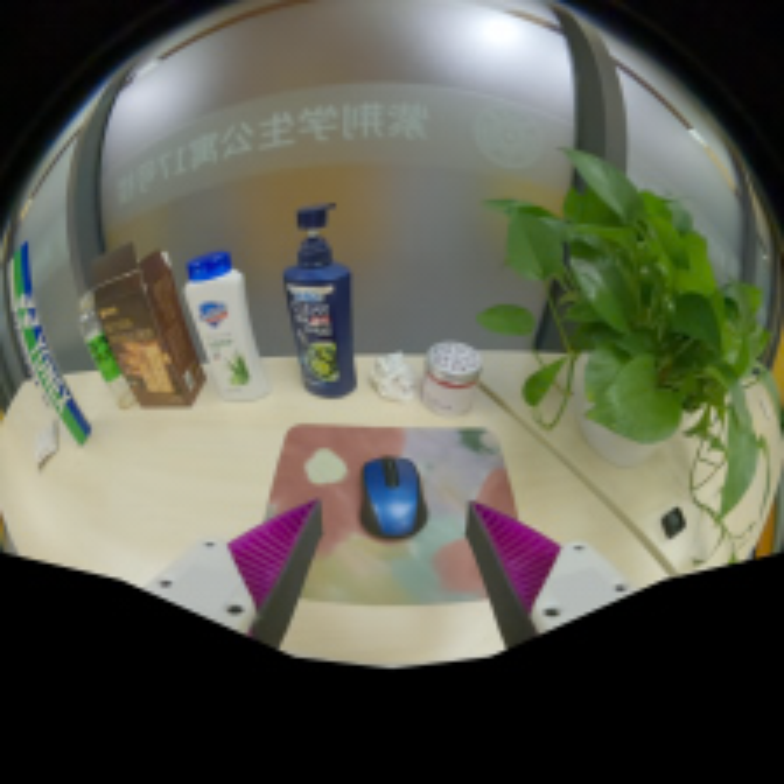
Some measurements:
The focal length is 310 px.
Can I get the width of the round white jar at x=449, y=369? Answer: about 2.5 in
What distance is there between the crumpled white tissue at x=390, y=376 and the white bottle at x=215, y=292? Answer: about 9.5 in
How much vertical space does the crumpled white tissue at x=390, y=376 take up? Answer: about 1.5 in
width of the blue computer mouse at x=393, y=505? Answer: about 2.1 in
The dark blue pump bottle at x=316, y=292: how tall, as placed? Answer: about 9.1 in
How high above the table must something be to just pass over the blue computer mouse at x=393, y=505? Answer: about 1.6 in
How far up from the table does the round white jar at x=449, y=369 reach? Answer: about 2.8 in
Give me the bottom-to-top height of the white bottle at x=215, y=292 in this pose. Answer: about 7.8 in
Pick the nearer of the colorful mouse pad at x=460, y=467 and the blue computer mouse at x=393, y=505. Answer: the blue computer mouse
